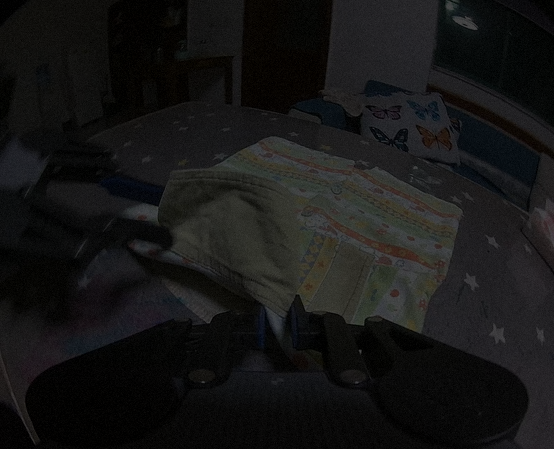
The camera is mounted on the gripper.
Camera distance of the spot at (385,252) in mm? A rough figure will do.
248 millimeters.
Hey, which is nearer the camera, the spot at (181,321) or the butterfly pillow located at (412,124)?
The spot at (181,321).
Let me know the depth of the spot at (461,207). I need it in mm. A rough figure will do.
341 millimeters.
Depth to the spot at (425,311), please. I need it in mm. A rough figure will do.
189 millimeters.
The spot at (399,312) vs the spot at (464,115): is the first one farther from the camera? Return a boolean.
False
